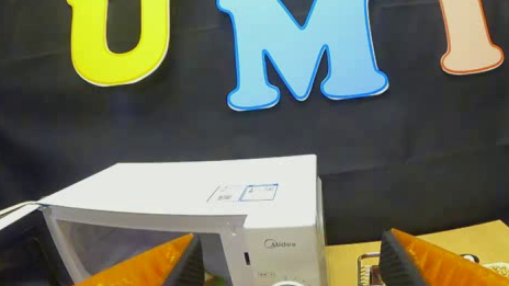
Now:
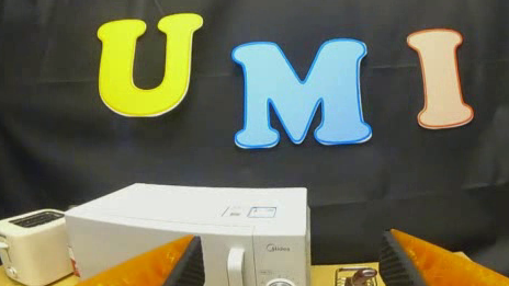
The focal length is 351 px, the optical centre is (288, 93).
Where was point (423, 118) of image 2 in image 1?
[447, 63]
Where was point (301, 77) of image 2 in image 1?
[299, 22]
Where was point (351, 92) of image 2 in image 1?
[361, 36]
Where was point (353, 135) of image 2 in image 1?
[367, 86]
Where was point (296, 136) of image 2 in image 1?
[300, 91]
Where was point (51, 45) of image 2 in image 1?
[21, 19]
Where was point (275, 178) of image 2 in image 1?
[279, 144]
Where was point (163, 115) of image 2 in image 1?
[144, 81]
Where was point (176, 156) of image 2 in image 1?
[162, 127]
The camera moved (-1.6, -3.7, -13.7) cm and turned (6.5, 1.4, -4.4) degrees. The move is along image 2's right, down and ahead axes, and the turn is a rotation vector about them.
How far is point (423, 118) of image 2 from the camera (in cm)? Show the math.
Same point in image 1: (447, 63)
Lens distortion: too large to triangulate
Estimated depth ~ 85.8 cm
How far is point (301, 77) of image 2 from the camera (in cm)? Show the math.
Same point in image 1: (299, 22)
Lens distortion: too large to triangulate
Estimated depth ~ 89.4 cm
